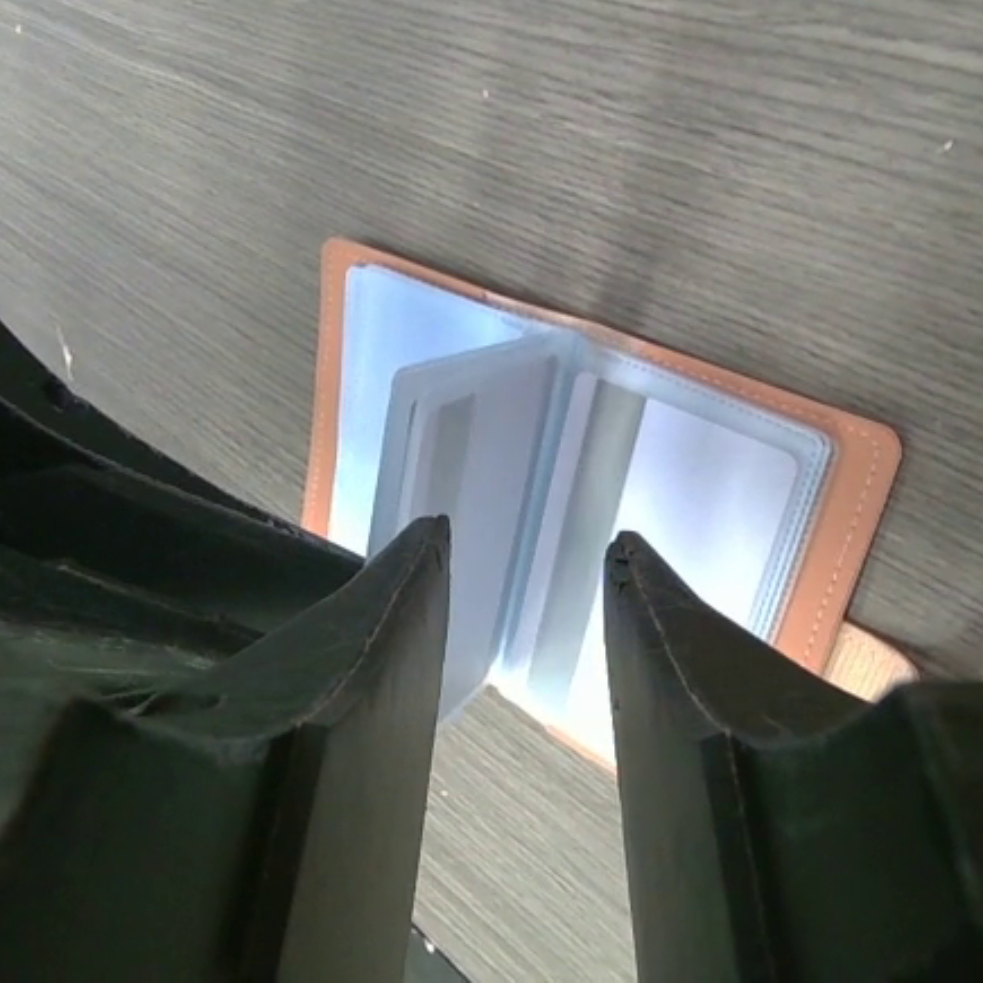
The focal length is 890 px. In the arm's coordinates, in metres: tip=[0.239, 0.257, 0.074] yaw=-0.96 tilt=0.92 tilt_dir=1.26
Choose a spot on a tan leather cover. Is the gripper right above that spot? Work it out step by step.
Tan leather cover: at (864, 446)
Going straight down, the gripper lands at: (674, 491)
Offset right in the image ≈ 0.038 m
Offset up in the image ≈ 0.014 m
Image right, in the arm's axes = (cos(yaw), sin(yaw)) = (cos(-0.96), sin(-0.96)) = (0.574, -0.819)
Image up, in the arm's axes = (-sin(yaw), cos(yaw)) = (0.819, 0.574)
Move = offset right · image right + offset up · image up = 0.038 · (0.574, -0.819) + 0.014 · (0.819, 0.574) = (0.033, -0.023) m
Goal = tip + move = (0.239, 0.257) + (0.033, -0.023) = (0.272, 0.234) m
Distance to move = √(0.033² + (-0.023)²) = 0.040 m
Lined up (within 0.02 m)? 0.040 ≥ 0.02, so no
